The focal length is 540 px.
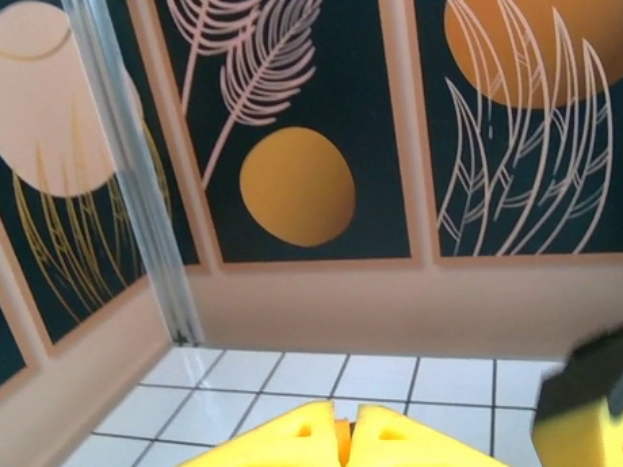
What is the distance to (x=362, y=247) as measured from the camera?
0.78m

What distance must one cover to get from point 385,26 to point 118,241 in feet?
1.64

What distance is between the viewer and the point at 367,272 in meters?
0.80

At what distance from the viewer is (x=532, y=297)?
0.72m

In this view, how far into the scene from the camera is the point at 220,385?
0.75 metres

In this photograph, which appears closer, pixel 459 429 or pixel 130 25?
pixel 459 429

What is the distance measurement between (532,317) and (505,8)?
40.6 centimetres

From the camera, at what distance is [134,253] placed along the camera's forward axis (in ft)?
2.82

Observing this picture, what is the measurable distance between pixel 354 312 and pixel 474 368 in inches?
8.40

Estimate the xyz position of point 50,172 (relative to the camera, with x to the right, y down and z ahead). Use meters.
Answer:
(-0.340, -0.080, 0.715)

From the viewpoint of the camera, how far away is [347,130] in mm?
723

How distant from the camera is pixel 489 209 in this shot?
70.0 cm

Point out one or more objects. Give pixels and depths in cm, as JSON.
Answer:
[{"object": "aluminium post", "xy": [123, 167], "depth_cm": 82.9}]

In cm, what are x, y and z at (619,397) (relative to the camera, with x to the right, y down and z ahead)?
(8.7, 4.6, 14.5)

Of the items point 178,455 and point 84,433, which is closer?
point 178,455

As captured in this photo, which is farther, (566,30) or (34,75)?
(34,75)

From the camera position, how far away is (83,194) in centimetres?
76.5

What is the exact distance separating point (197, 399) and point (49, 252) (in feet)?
0.90
